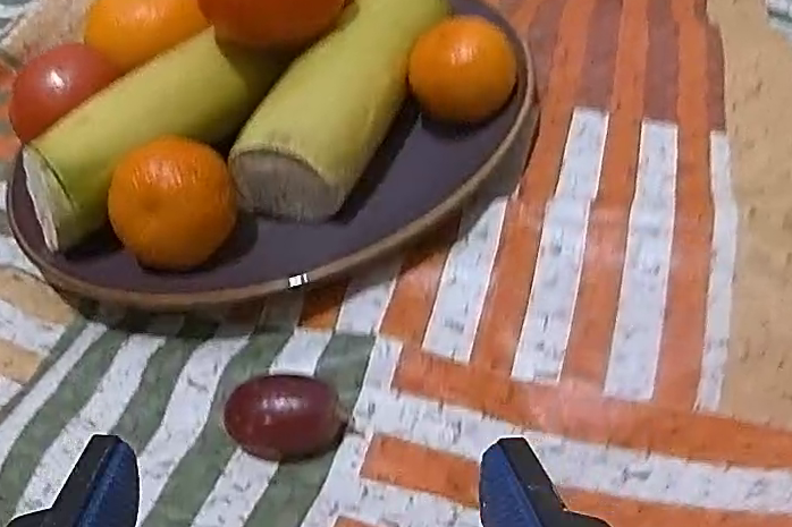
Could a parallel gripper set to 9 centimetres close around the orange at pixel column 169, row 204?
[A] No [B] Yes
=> [B] Yes
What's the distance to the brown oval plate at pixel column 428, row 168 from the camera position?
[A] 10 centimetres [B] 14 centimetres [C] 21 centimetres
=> [C] 21 centimetres
